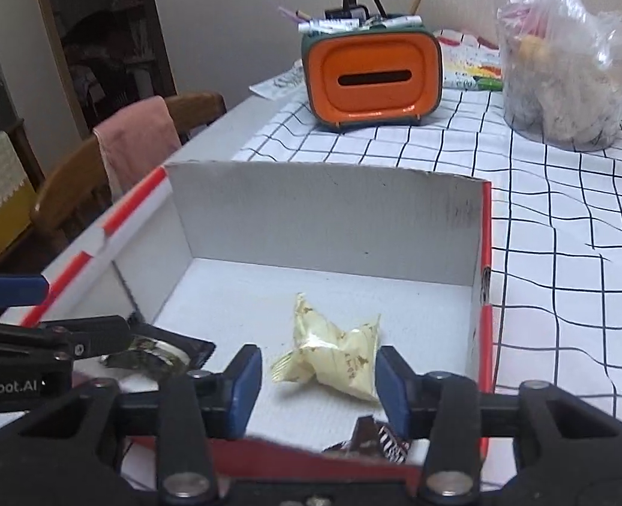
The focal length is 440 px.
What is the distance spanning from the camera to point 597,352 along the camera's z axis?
293 millimetres

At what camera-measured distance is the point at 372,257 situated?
0.376m

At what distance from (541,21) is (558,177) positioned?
19.9 cm

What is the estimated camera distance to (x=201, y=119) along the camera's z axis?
81.9cm

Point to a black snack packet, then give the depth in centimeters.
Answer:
(155,353), 31.6 centimeters

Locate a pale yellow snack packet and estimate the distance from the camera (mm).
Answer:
(332, 353), 283 mm

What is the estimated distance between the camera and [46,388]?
0.449 ft

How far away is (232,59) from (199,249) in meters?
0.860

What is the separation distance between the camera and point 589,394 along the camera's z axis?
10.44 inches

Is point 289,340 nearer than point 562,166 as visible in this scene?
Yes

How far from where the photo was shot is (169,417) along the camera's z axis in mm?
76

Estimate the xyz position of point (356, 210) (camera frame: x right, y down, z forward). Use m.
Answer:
(0.036, -0.033, 0.353)

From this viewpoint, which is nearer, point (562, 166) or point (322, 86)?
point (562, 166)

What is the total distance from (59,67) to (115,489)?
229.2 cm

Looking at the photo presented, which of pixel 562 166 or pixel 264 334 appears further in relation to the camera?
pixel 562 166

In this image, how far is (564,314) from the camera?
32.6 cm

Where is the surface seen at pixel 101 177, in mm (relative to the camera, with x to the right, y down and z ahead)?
(-365, -129, 711)

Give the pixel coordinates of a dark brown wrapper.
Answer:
(378, 440)

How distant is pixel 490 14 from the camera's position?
80.7cm

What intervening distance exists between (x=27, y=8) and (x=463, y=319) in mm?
2162
